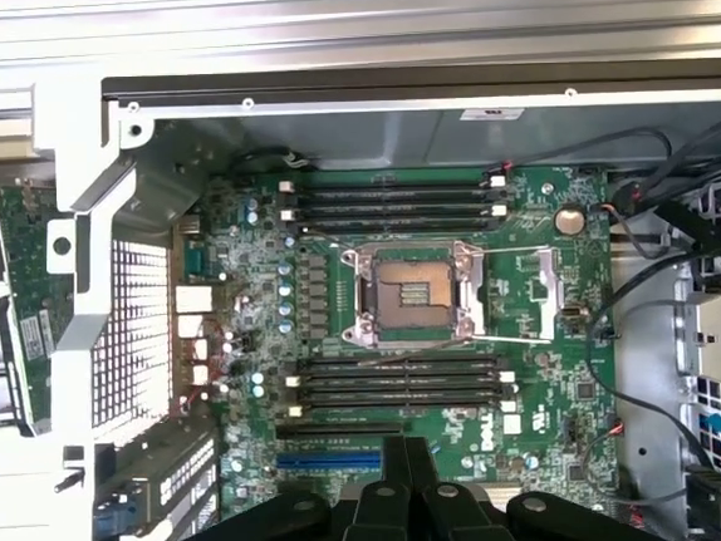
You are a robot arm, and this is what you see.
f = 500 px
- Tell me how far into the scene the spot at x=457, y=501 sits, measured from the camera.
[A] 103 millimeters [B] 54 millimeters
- A
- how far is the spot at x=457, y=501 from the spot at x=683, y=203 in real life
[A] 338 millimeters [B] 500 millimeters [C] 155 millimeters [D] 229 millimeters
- A
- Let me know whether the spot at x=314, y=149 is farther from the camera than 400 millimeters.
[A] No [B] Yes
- A
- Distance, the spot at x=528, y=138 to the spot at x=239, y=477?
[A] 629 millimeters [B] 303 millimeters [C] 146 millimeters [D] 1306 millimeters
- B
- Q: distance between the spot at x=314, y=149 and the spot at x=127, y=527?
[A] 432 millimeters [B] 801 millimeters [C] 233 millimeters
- C
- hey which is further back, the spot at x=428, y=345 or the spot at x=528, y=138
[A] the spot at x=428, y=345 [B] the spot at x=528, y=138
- A
